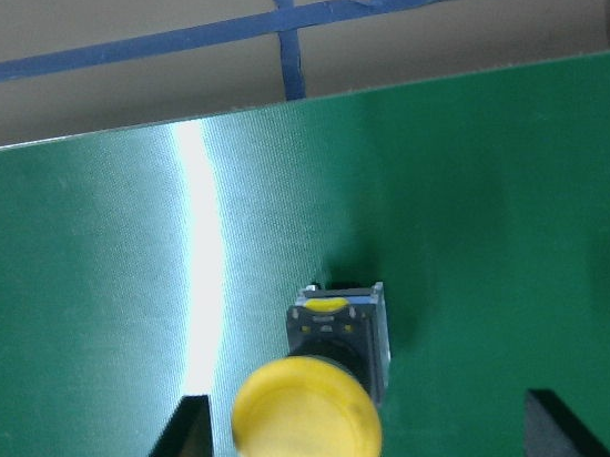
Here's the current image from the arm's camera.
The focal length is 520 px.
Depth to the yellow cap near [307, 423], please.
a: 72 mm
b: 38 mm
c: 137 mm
c: 137 mm
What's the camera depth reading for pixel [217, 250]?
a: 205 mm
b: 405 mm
a: 205 mm
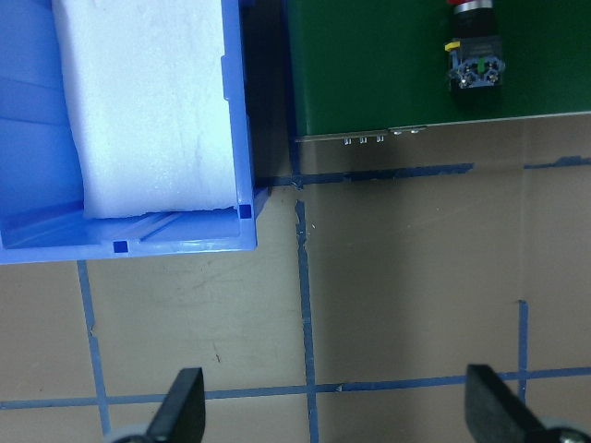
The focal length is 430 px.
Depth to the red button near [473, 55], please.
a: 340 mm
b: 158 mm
a: 340 mm
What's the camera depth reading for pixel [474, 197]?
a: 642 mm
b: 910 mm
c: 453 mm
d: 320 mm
c: 453 mm
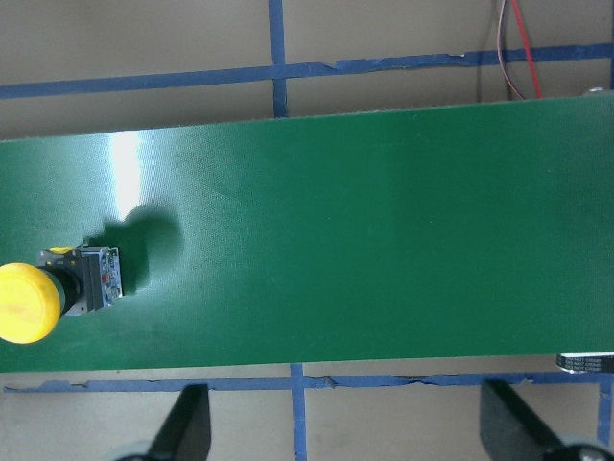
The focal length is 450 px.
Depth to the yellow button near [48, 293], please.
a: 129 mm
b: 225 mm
b: 225 mm
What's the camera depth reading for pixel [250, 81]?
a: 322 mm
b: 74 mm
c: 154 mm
a: 322 mm
